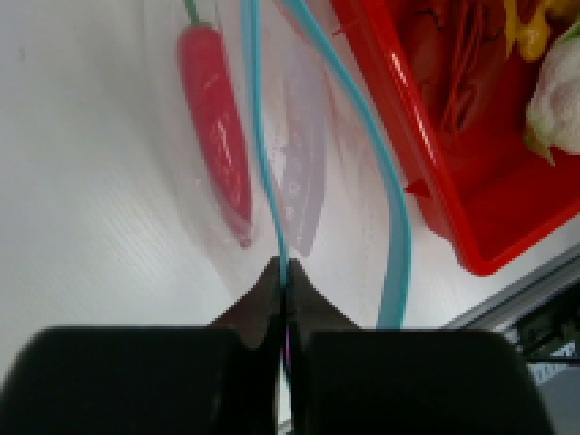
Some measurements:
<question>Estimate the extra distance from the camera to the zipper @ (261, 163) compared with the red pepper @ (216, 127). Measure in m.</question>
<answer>0.040 m.</answer>
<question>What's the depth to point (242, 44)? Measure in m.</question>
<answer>0.258 m.</answer>
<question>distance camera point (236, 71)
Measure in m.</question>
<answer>0.260 m.</answer>
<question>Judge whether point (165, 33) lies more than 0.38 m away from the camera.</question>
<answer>No.</answer>
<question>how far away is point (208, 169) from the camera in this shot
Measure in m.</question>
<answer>0.269 m.</answer>
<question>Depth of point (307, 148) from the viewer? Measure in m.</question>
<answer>0.295 m.</answer>
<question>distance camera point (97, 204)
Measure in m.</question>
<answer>0.270 m.</answer>
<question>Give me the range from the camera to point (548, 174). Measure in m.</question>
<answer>0.325 m.</answer>
